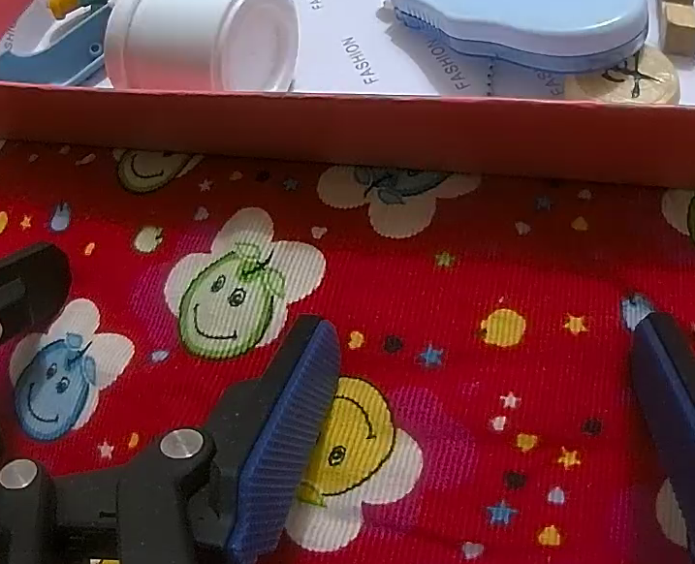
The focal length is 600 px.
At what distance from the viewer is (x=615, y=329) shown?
0.118 meters

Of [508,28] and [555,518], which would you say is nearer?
[555,518]

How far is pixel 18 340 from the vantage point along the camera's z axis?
0.149 metres

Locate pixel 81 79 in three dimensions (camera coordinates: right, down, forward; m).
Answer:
(-0.098, -0.065, 0.190)

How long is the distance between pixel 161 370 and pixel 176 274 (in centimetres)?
2.6

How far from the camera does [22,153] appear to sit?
18.6cm

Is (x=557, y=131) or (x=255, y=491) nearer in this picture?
(x=255, y=491)

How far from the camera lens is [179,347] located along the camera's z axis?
13.7cm

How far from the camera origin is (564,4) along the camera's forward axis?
5.22 inches

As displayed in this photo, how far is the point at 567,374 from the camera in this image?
0.381 ft

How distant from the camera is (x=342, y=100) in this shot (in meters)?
0.123

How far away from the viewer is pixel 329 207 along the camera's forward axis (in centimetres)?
14.8

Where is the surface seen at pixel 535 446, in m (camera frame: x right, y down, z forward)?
(0.035, 0.033, 0.111)

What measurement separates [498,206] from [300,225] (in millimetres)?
48

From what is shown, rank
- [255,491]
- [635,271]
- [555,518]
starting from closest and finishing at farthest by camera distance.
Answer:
[255,491], [555,518], [635,271]

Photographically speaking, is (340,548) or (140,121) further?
(140,121)

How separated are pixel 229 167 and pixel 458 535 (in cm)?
10.9

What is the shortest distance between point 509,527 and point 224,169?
11.4 centimetres

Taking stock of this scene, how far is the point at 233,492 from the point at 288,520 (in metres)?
0.040

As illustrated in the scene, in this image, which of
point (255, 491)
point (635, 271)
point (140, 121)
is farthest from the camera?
point (140, 121)

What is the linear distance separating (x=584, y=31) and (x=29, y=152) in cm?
18.1

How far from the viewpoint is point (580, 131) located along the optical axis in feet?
0.379

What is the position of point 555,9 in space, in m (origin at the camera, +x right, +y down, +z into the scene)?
(0.051, -0.069, 0.133)
